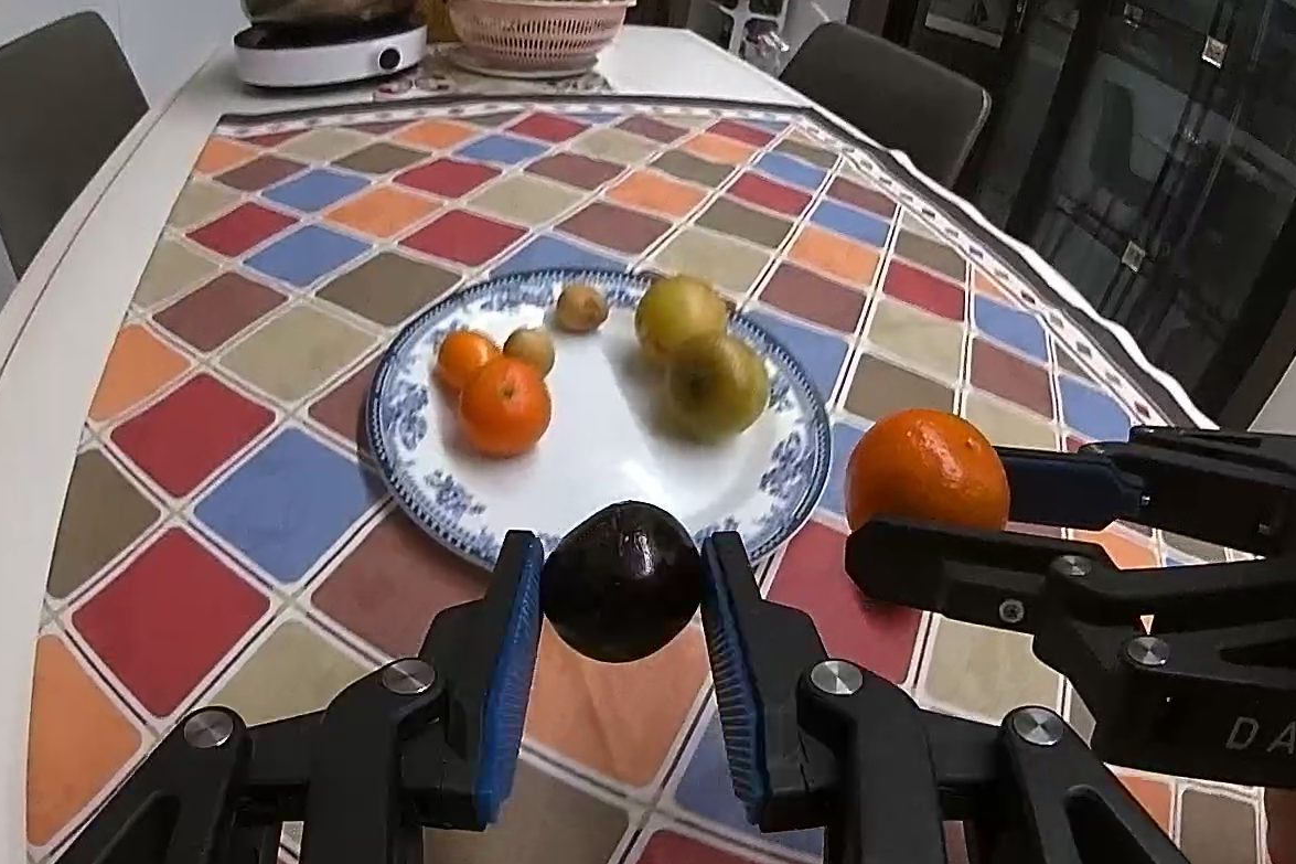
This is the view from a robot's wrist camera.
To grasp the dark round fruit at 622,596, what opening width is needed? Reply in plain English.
From the image, the width of the dark round fruit at 622,596 is estimated at 29 mm.
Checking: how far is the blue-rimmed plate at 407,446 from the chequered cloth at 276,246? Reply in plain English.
The 3D distance between the blue-rimmed plate at 407,446 and the chequered cloth at 276,246 comes to 228 mm.
